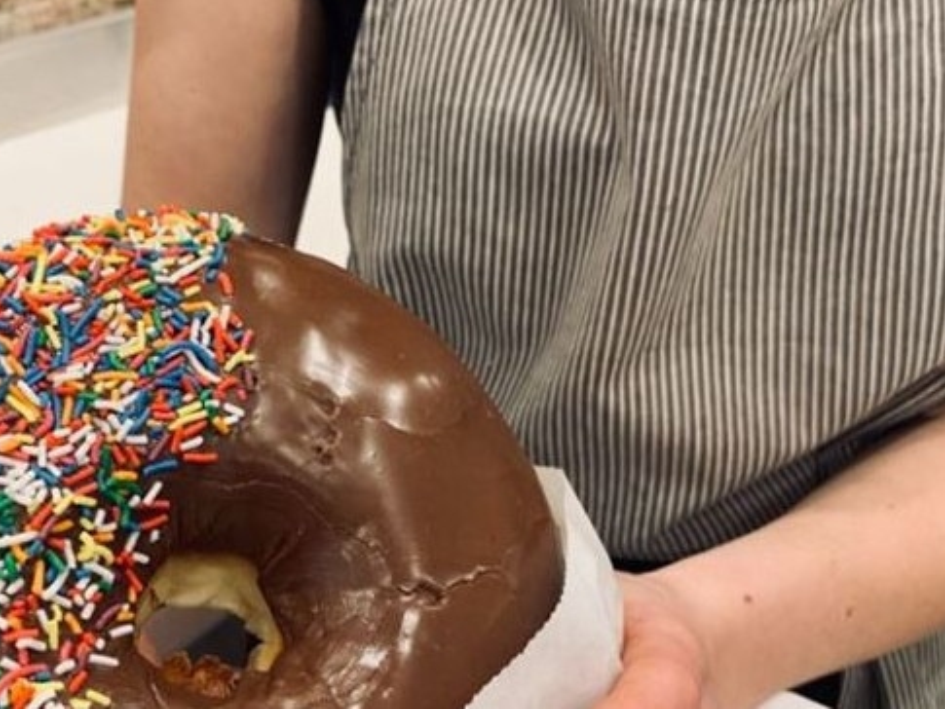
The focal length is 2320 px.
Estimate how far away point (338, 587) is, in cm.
70.5
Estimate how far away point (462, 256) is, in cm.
93.4
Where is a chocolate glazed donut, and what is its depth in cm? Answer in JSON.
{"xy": [361, 507], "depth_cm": 70.5}
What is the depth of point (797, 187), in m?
0.902
